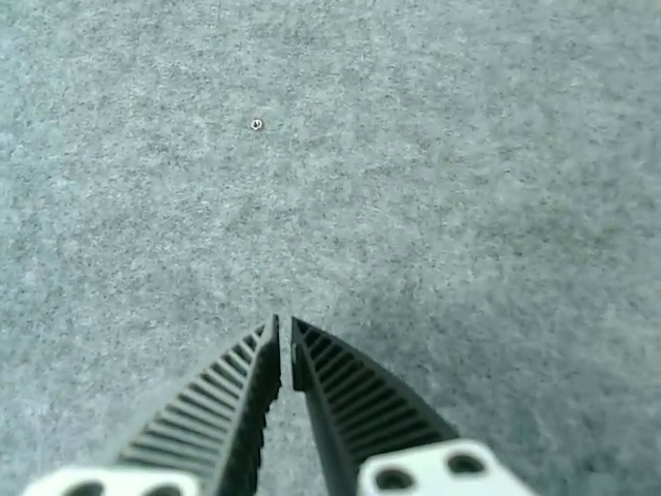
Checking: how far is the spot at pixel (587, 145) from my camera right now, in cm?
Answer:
About 20 centimeters.
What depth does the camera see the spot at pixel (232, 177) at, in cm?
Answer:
I'd say 21 centimeters.
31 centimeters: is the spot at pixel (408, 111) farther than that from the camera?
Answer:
No
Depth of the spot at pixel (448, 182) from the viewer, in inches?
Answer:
8 inches from the camera.
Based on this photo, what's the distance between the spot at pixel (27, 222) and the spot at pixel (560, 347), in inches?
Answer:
About 9 inches.
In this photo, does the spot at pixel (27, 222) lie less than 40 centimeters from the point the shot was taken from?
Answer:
Yes
